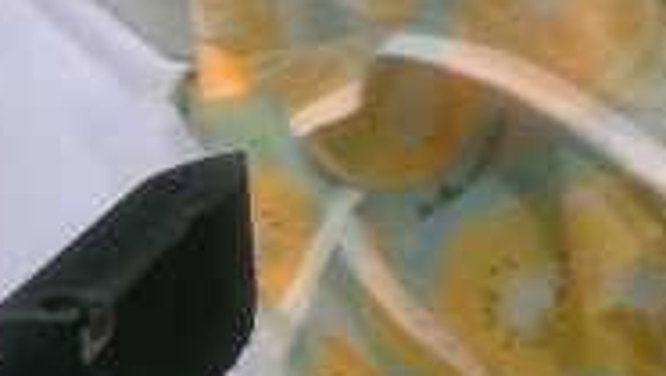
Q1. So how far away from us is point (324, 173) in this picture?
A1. 207 millimeters

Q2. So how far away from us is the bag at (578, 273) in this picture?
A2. 153 millimeters

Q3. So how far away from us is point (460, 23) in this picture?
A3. 167 millimeters

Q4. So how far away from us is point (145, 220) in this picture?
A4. 84 millimeters

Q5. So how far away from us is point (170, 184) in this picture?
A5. 93 millimeters

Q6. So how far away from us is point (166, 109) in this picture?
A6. 307 millimeters

